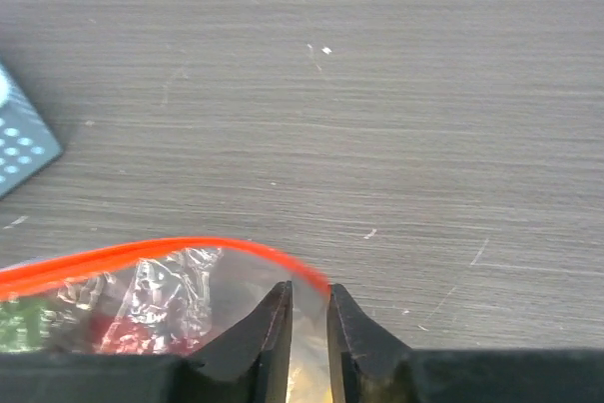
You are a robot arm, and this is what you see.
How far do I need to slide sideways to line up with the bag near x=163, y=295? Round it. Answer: 13 cm left
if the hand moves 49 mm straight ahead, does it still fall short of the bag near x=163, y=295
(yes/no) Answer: Yes
